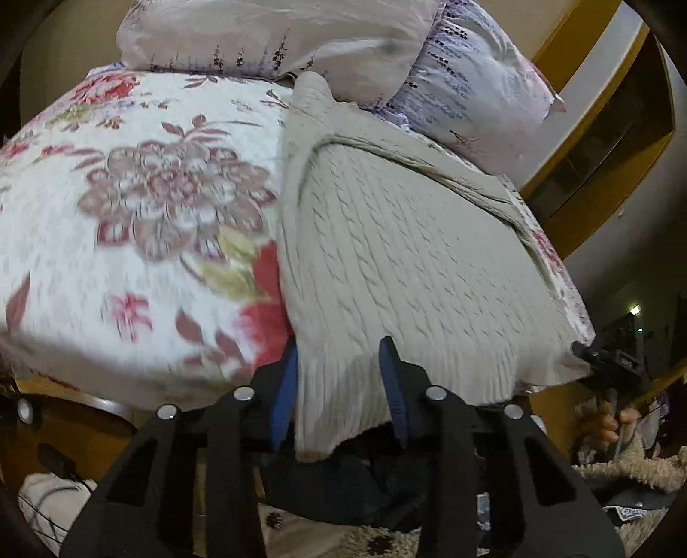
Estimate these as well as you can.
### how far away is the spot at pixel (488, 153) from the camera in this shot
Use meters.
Seen from the camera, the spot at pixel (488, 153) lies at a depth of 0.578 m.

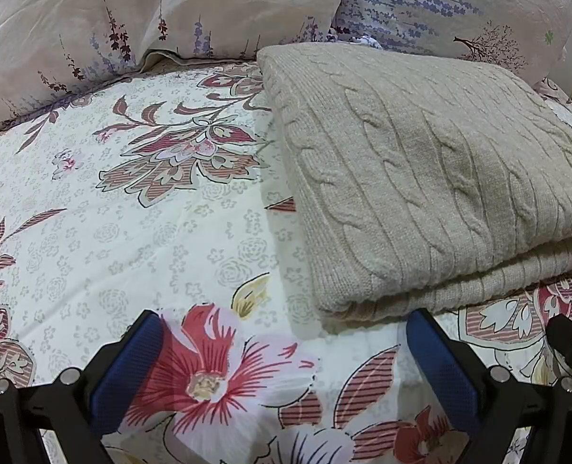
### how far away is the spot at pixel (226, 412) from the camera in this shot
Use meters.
Seen from the camera, the spot at pixel (226, 412) lies at a depth of 0.106 m.

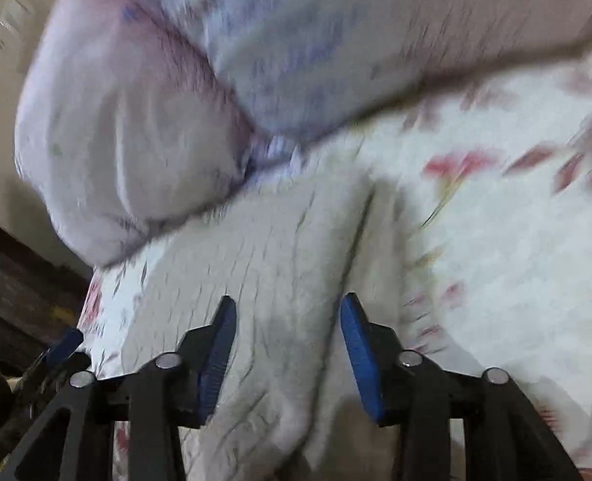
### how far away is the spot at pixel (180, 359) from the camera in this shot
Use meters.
Seen from the camera, the spot at pixel (180, 359) lies at a depth of 0.073 m.

